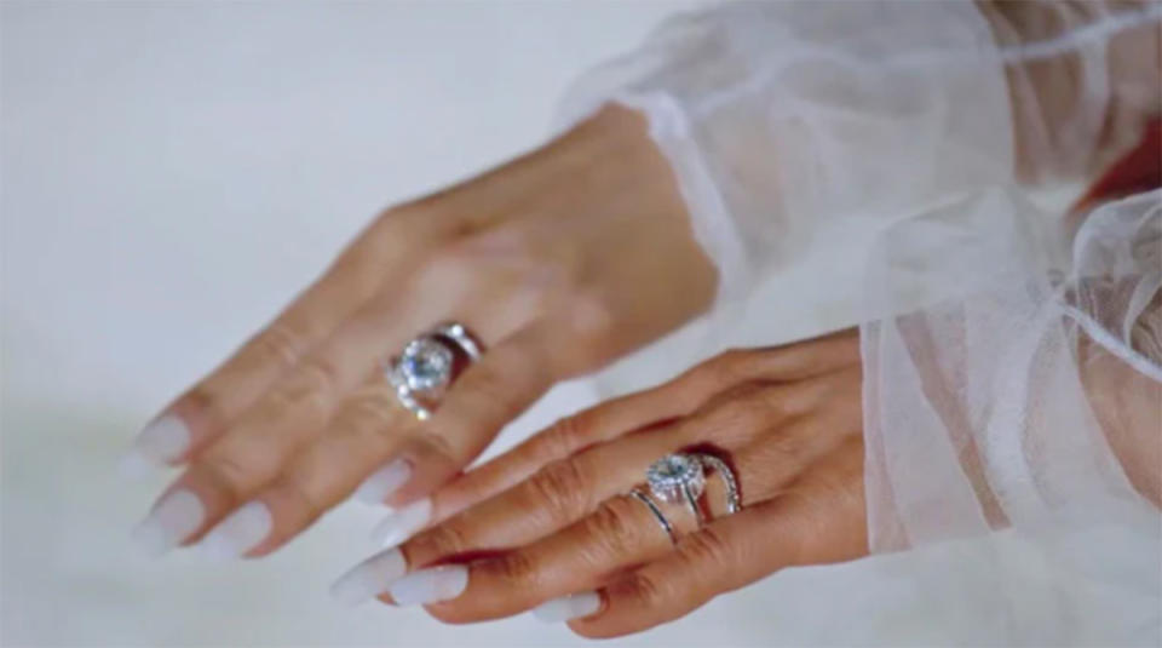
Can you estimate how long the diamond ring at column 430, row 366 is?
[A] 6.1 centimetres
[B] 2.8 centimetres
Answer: B
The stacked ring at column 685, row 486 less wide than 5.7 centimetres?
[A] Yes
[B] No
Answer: A
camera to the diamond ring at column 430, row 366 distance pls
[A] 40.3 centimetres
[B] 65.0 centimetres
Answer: B
